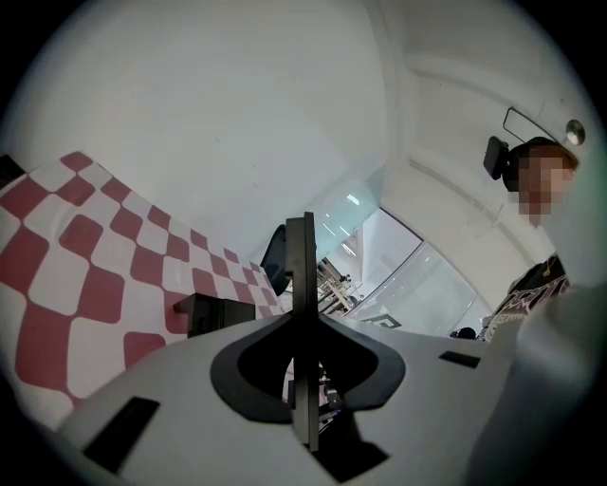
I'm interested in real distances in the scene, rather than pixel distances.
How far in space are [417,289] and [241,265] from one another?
213.8cm

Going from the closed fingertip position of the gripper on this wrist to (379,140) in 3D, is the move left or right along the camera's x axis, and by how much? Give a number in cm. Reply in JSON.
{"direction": "right", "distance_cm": 82.7}

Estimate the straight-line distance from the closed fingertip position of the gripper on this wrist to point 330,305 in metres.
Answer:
3.876

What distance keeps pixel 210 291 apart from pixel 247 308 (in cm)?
14.2

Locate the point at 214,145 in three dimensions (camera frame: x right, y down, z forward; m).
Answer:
(-0.523, -0.576, 0.664)

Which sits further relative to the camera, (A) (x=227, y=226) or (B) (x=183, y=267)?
(A) (x=227, y=226)

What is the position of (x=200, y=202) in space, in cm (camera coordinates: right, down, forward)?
(-70.2, -27.9, 83.1)

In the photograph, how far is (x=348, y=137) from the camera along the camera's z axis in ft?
3.555

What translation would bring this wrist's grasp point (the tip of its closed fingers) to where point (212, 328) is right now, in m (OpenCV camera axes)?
(-0.140, 0.070, 0.059)

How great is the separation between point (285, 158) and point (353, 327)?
1.128 meters

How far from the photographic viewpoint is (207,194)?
0.823 metres

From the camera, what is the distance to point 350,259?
396.4 centimetres

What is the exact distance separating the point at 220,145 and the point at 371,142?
141.0 centimetres

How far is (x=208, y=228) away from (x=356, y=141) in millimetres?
1506

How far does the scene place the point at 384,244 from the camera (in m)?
2.581

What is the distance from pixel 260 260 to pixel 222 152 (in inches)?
43.55

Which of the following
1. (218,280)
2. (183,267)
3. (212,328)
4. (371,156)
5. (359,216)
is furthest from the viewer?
(359,216)

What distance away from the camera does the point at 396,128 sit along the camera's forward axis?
146.5 centimetres

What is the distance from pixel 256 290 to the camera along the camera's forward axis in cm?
49.8

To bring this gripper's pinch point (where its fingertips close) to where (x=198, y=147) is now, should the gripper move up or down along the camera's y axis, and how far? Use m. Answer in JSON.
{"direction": "up", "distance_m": 0.603}

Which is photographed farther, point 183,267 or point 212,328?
point 183,267

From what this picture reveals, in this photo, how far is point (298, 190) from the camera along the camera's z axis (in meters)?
1.216

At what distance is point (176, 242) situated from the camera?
302 mm

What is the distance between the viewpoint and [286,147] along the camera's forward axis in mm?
912

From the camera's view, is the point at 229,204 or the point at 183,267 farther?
the point at 229,204

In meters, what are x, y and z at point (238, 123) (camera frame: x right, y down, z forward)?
(-0.383, -0.702, 0.650)

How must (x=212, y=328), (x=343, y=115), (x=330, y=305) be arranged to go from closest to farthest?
(x=212, y=328) < (x=343, y=115) < (x=330, y=305)
